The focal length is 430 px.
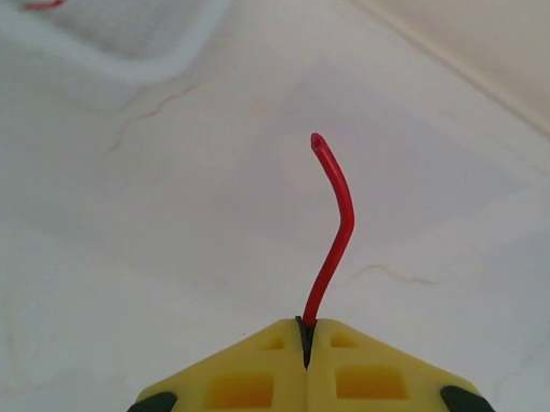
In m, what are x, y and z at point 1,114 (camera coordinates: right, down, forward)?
(-0.176, -0.059, 0.281)

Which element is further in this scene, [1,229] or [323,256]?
[323,256]

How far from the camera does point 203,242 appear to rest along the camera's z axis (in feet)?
1.001

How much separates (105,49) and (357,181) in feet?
0.760

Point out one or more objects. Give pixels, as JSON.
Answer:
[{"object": "thin red cable", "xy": [346, 221]}]

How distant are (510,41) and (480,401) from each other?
0.539 meters

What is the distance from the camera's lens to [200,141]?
332 mm

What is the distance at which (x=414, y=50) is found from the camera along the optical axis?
0.489 m

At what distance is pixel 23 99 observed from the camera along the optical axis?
0.952ft

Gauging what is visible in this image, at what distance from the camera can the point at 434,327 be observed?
359mm

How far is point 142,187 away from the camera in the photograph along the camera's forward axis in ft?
0.990

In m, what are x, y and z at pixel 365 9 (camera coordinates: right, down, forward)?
(0.106, -0.231, 0.480)

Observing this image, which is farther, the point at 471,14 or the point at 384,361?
the point at 471,14

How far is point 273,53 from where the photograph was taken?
396 mm

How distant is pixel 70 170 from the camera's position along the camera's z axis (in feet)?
0.940

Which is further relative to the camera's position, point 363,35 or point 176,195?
point 363,35

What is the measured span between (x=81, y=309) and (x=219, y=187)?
0.123 meters

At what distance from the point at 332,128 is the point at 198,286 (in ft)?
0.628
